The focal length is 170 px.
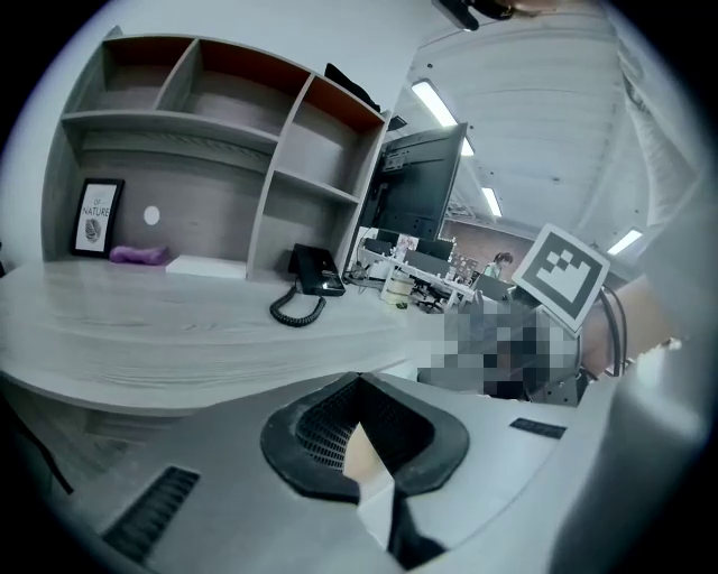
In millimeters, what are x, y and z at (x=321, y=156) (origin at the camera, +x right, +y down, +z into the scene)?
(-119, -423, 466)

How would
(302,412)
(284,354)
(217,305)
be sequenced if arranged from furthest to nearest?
(217,305) → (284,354) → (302,412)

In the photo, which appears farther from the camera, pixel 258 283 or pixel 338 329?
pixel 258 283

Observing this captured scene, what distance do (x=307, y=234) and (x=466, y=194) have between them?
14.222 feet

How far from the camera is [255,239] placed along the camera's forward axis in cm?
35.7

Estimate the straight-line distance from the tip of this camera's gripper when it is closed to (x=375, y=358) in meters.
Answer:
0.166

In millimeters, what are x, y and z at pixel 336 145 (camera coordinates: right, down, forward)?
(-74, -478, 472)

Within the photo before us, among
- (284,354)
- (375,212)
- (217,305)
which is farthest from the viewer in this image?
(375,212)

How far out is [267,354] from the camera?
195 millimetres

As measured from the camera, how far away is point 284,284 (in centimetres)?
43.5

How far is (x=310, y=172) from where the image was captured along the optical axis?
46.9 cm

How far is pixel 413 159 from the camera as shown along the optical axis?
0.859 meters

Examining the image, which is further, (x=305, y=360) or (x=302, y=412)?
(x=305, y=360)

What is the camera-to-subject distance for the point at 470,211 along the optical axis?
3886 mm

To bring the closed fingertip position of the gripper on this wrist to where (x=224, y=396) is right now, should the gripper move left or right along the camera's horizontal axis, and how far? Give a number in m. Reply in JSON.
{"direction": "left", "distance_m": 0.136}

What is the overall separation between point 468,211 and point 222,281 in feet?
17.496

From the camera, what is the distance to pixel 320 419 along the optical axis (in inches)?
2.70

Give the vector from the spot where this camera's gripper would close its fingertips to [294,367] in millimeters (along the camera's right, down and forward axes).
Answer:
(-87, 49, 83)

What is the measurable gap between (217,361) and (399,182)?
1165mm

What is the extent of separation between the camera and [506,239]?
3675 millimetres

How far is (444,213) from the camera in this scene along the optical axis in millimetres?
751

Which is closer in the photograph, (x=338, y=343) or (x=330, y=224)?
(x=338, y=343)

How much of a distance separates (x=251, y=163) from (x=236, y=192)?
9.3 centimetres

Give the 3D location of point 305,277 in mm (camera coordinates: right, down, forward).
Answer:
(-135, -22, 426)

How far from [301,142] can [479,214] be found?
17.067ft

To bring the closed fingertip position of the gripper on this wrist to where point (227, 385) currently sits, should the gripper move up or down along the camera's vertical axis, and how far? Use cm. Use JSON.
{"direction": "down", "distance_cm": 4.9}

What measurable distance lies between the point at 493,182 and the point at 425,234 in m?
3.388
